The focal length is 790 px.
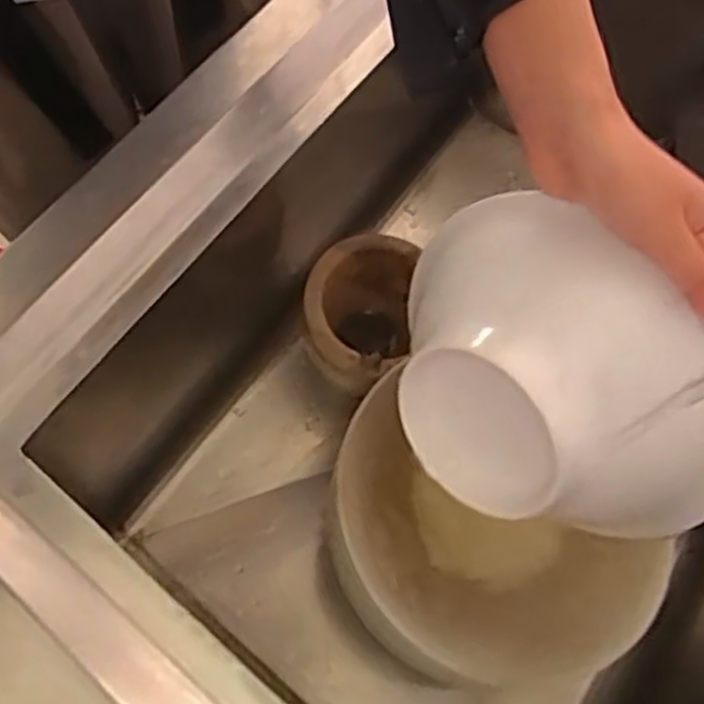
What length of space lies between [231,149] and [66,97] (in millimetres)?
198

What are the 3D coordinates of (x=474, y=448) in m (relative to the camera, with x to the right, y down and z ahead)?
(0.059, 0.044, 0.420)

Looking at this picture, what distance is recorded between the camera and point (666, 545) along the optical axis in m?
0.51

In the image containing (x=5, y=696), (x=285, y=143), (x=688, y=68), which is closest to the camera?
(x=5, y=696)

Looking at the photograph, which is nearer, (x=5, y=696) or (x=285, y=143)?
(x=5, y=696)

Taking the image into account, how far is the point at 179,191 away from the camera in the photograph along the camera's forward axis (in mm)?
465

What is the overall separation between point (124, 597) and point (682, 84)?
1.968 feet

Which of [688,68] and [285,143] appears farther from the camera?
[688,68]

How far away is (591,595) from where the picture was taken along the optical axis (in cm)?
50.8

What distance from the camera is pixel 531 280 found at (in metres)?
0.40

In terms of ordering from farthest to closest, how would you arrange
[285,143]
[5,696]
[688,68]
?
[688,68]
[285,143]
[5,696]

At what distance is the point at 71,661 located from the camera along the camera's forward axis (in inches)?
14.66

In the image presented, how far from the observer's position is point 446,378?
41.0cm

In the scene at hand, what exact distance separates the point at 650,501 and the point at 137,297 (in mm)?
297

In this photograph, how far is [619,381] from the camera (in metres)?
0.39

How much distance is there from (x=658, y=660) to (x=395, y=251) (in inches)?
15.23

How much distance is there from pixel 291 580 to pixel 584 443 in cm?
32.5

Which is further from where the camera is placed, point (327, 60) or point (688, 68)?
point (688, 68)

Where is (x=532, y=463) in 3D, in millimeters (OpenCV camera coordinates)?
(83, 48, 401)

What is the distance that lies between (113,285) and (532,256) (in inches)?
9.09

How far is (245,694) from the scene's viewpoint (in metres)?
0.39

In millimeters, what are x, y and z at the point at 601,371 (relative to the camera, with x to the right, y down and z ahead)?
(113, 5, 389)

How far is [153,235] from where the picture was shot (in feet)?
1.49
